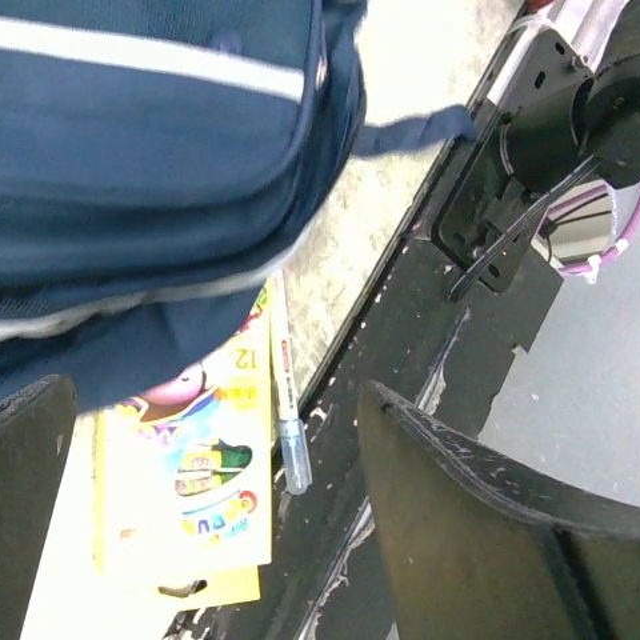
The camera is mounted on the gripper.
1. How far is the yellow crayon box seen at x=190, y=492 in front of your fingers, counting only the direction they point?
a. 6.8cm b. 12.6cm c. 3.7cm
c. 3.7cm
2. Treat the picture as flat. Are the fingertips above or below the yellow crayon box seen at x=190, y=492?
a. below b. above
b. above
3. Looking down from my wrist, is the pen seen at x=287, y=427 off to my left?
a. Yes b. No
b. No
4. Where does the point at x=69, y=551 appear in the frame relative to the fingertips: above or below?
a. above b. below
b. below
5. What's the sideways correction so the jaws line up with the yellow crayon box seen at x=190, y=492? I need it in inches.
left 0.7in
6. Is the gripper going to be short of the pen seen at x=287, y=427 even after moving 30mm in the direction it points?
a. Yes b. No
a. Yes
